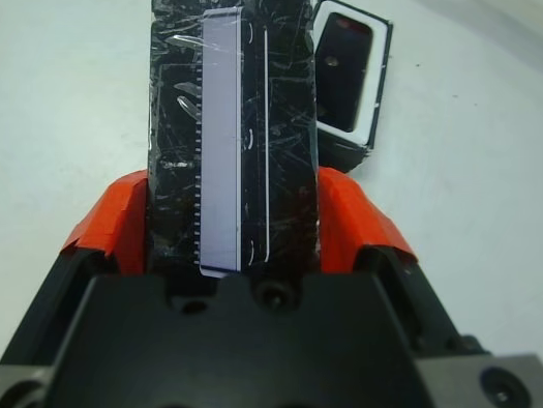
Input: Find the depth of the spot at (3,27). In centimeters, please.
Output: 14.2 centimeters
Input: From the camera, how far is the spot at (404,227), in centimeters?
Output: 15.8 centimeters
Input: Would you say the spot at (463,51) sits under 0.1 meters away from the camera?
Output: no
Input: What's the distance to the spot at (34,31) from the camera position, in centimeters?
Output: 14.6 centimeters
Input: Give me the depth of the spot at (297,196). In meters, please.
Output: 0.108 meters
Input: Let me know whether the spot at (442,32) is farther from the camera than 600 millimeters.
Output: no
